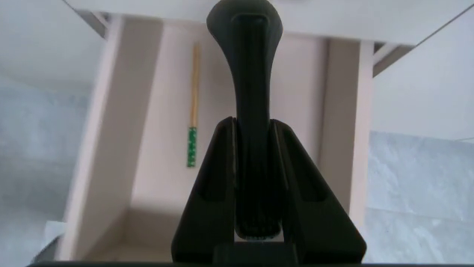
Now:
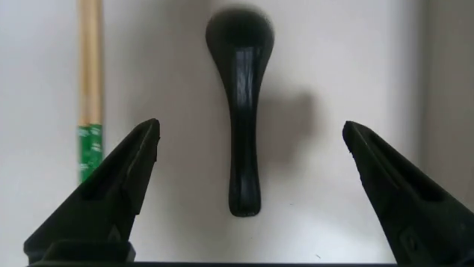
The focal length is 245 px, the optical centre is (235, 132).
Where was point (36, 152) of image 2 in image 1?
[173, 137]
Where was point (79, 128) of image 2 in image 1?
[189, 128]
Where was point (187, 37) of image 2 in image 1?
[230, 97]
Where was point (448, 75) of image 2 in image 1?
[324, 116]
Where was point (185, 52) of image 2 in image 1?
[229, 103]
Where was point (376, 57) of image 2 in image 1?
[305, 107]
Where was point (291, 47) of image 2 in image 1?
[270, 102]
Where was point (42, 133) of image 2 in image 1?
[176, 130]
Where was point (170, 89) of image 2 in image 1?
[222, 116]
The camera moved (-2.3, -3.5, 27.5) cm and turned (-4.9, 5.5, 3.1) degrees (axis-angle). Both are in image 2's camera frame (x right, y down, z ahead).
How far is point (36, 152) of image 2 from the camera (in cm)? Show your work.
In image 1: (173, 137)
Lens distortion: small
With the camera's turn undone = (173, 137) rotated by (4.9, -5.5, -3.1) degrees = (147, 120)
Parallax in x = 147 - 36 = 111 px
Pixels from centre = 147 - 235 = -88 px
Depth = (focal length · move right - pixels from centre · move ahead) / parallax = (245 · (-2.3) - (-88) · 27.5) / 111 = (-563.5 - (-2420)) / 111 = 1856.5 / 111 = 16.7 cm
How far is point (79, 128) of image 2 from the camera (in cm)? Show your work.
In image 1: (189, 128)
Lens distortion: small
With the camera's turn undone = (189, 128) rotated by (4.9, -5.5, -3.1) degrees = (163, 110)
Parallax in x = 163 - 79 = 84 px
Pixels from centre = 163 - 235 = -72 px
Depth = (focal length · move right - pixels from centre · move ahead) / parallax = (245 · (-2.3) - (-72) · 27.5) / 84 = (-563.5 - (-1980)) / 84 = 1416.5 / 84 = 16.9 cm
